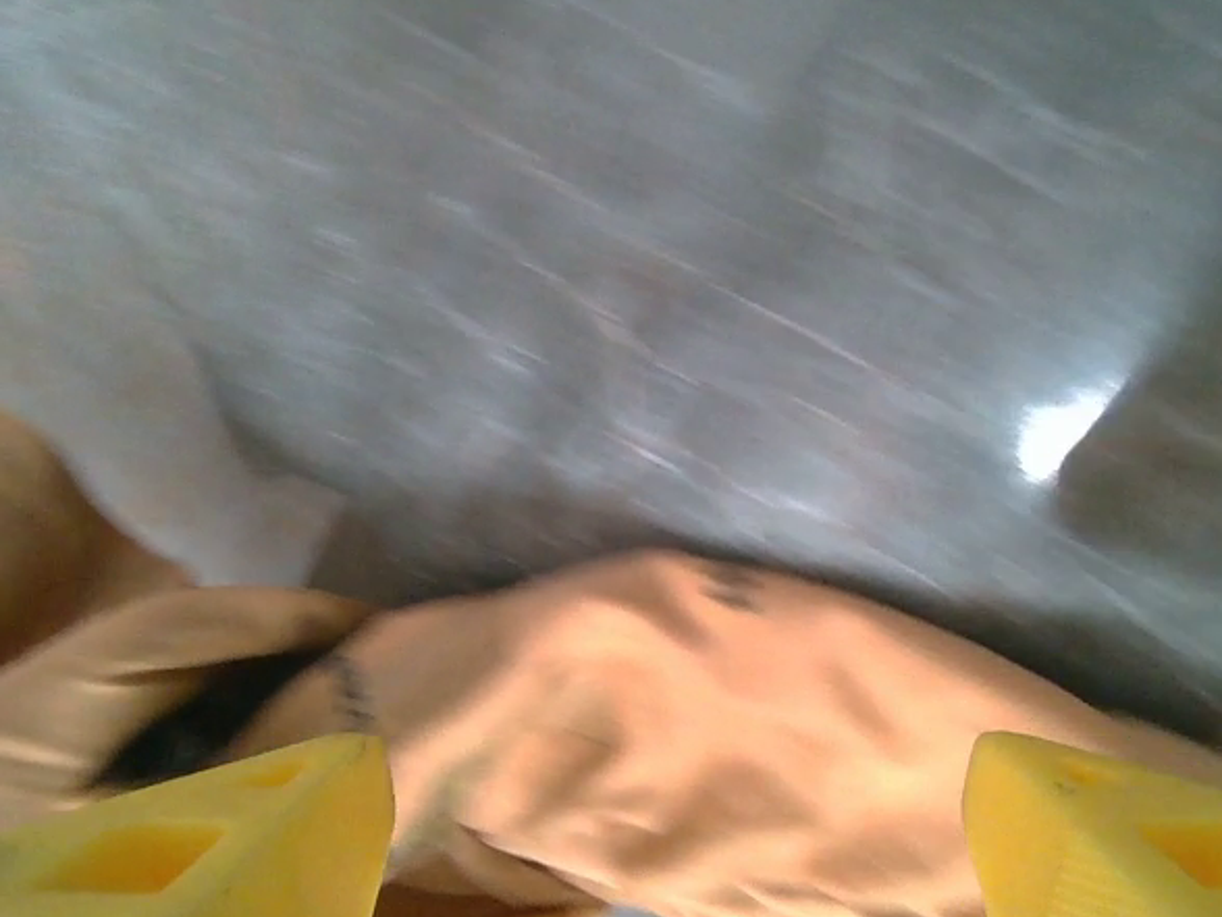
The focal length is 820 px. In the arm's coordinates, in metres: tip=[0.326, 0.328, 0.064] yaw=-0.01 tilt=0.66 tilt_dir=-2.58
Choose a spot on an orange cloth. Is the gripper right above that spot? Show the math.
Orange cloth: pixel (707, 722)
Where the gripper would land: (831, 538)
Gap right in the image ≈ -0.011 m
Gap up in the image ≈ -0.045 m
Image right, in the arm's axes = (cos(yaw), sin(yaw)) = (cos(-0.01), sin(-0.01)) = (1.000, -0.010)
Image up, in the arm's axes = (-sin(yaw), cos(yaw)) = (0.010, 1.000)
Move = gap right × image right + gap up × image up = -0.011 × (1.000, -0.010) + (-0.045) × (0.010, 1.000) = (-0.011, -0.045) m
Goal = tip + move = (0.326, 0.328) + (-0.011, -0.045) = (0.315, 0.283) m
Length of the move = √((-0.011)² + (-0.045)²) = 0.046 m
Lined up (within 0.02 m)? 0.046 ≥ 0.02, so no
